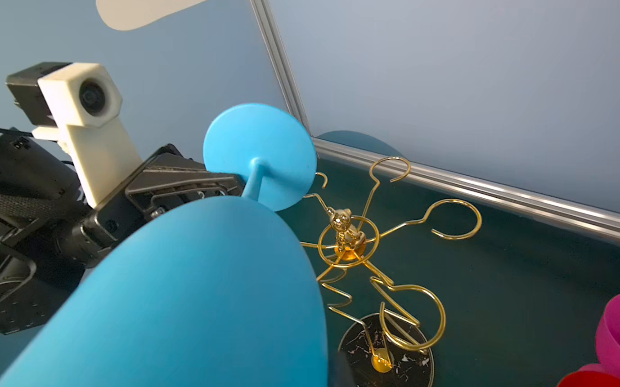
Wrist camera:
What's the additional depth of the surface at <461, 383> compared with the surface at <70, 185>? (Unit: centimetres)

Measured from the camera, the surface at <461, 383> sits behind the surface at <70, 185> by 20.4cm.

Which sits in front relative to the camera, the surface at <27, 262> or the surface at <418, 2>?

Out of the surface at <27, 262> and the surface at <418, 2>, closest to the camera is the surface at <27, 262>.

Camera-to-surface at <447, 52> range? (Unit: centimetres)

Along the camera's viewing axis, the surface at <447, 52> is 54.0cm out.

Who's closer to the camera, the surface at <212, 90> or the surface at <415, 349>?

Of the surface at <212, 90> and the surface at <415, 349>, the one in front from the camera's view is the surface at <415, 349>.

